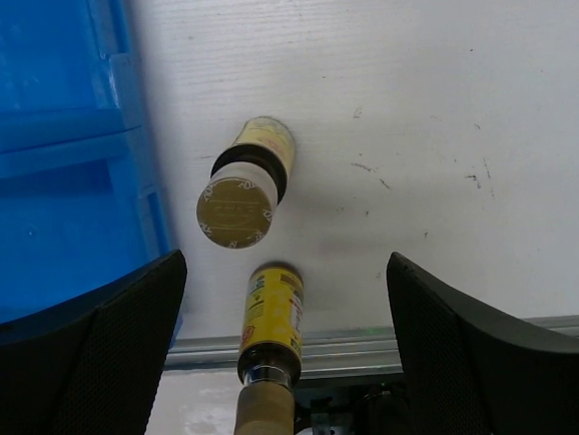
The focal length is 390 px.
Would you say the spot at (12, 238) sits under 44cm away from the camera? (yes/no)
yes
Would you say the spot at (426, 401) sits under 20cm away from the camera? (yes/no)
yes
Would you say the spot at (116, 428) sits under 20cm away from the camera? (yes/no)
yes
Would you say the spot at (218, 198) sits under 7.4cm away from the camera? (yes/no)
no
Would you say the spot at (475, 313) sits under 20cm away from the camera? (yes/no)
yes
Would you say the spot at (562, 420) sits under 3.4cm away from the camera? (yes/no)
no
